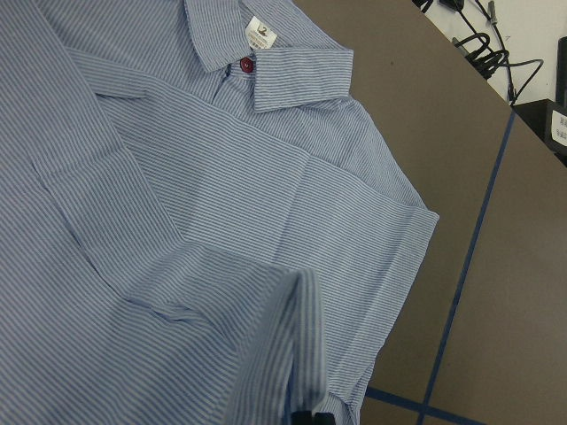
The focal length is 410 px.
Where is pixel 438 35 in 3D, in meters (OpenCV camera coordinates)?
(0.180, -0.208, 0.477)

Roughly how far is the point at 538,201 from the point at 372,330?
0.364 metres

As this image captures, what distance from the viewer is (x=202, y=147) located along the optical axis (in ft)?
1.059

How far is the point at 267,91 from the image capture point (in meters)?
0.348

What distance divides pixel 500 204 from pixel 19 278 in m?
0.541

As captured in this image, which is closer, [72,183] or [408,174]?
[72,183]

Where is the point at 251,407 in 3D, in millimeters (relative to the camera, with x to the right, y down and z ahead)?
(-13, 76, 163)

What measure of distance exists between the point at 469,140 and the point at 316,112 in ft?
0.767

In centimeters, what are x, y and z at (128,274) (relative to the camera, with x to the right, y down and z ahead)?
(-11.2, 4.3, 29.5)

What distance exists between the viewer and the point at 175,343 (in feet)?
0.857

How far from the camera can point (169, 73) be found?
12.24 inches

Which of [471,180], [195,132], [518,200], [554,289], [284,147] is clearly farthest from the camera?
[554,289]

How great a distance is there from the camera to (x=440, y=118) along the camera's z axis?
0.481 metres

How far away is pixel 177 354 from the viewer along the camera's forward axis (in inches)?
10.07

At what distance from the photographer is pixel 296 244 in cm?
36.9

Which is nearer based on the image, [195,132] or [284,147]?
[195,132]

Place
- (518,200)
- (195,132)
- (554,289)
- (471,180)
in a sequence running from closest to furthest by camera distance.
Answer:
(195,132) → (471,180) → (518,200) → (554,289)

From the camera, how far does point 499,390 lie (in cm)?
54.8

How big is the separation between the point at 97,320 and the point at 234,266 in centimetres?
10.0

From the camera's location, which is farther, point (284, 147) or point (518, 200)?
point (518, 200)

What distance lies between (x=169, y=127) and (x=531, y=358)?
23.23 inches

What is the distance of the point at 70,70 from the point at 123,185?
0.083 meters

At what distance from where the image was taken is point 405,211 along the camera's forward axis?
1.468 feet
